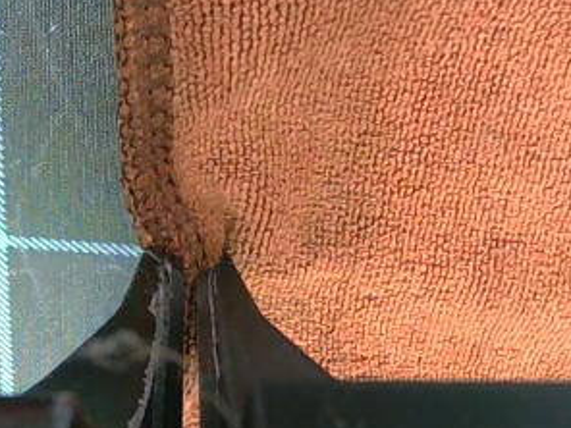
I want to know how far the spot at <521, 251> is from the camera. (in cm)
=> 15.7
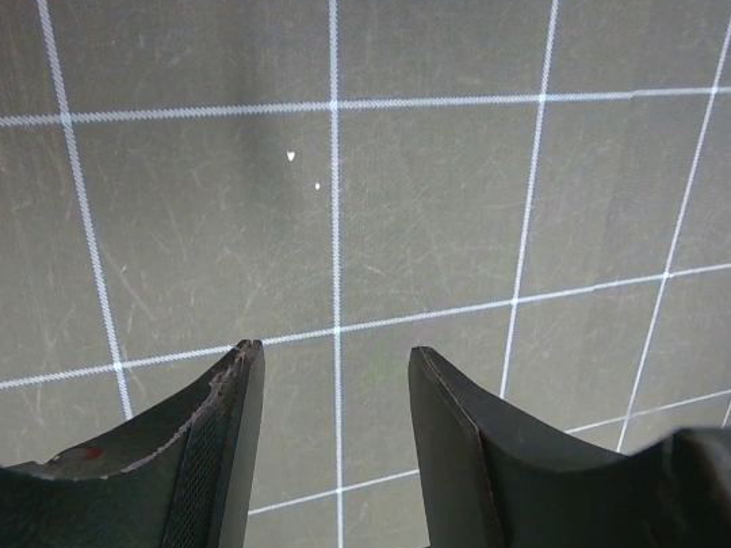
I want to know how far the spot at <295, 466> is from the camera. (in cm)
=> 29.3
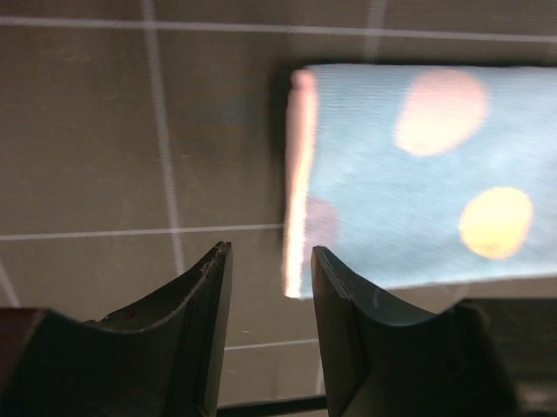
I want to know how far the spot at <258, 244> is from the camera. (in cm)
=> 21.6
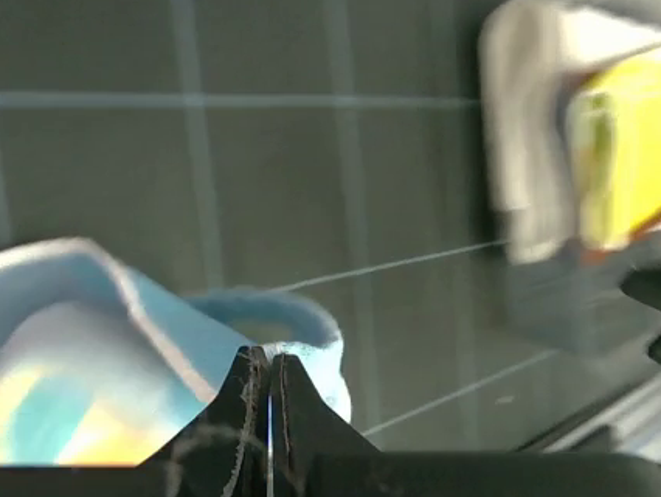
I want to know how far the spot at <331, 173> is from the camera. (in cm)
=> 39.6
